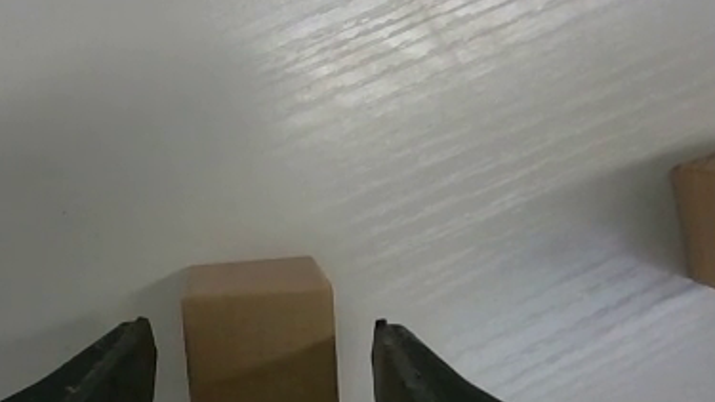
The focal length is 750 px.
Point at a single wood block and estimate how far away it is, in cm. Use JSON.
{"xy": [262, 347], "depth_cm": 14.3}
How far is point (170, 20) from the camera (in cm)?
16.2
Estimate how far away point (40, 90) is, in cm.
16.2
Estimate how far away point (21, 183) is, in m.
0.165
